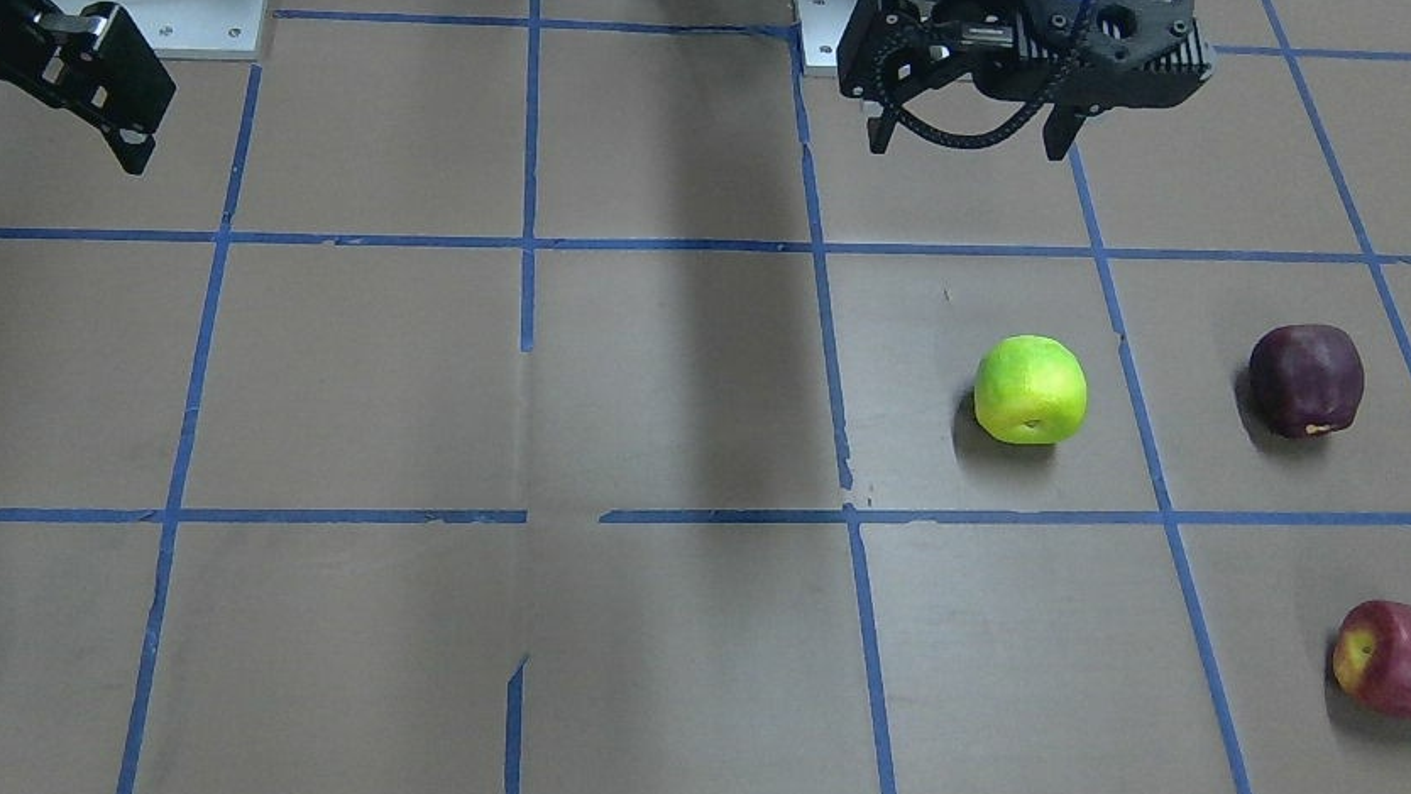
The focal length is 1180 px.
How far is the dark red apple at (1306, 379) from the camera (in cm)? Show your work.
Actual size ≈ 8.3 cm
Edge pixels: (1306, 324), (1306, 434)
Apparent size = 434 − 324 = 110 px
Distance from the camera = focal length × actual size / apparent size = 1180 × 8.3 / 110 = 89.0 cm
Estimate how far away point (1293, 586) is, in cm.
85.3
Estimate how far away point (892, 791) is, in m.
0.772
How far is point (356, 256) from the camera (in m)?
0.954
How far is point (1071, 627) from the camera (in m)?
0.831
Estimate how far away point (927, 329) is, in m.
0.946
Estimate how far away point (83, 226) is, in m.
0.953
